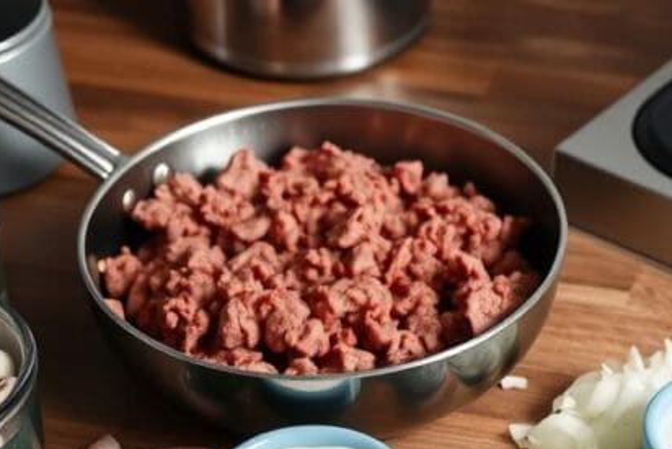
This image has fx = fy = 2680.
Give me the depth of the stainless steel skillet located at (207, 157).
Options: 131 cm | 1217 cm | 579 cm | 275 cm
131 cm
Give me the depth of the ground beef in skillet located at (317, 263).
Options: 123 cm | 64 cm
123 cm
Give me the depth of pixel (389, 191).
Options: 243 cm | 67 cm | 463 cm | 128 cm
128 cm
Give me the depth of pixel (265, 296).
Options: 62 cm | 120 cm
120 cm
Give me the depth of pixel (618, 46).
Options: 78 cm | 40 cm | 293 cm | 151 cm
151 cm
